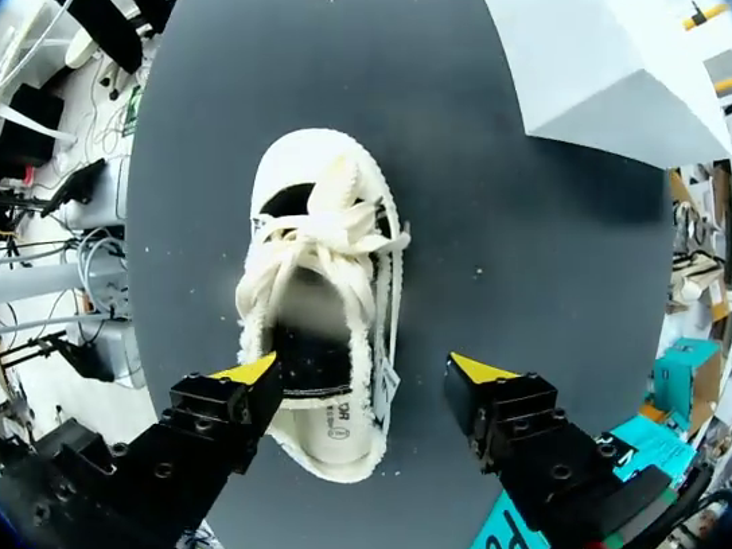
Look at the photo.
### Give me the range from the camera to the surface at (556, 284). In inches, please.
It's 9 in away.

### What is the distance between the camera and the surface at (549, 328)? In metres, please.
The camera is 0.23 m from the surface at (549, 328).

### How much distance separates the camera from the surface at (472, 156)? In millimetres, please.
Around 204 mm.

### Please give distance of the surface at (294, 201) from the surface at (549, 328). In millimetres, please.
They're about 245 mm apart.

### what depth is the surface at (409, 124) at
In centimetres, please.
20 cm or so.

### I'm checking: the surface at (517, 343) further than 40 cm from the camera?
No.

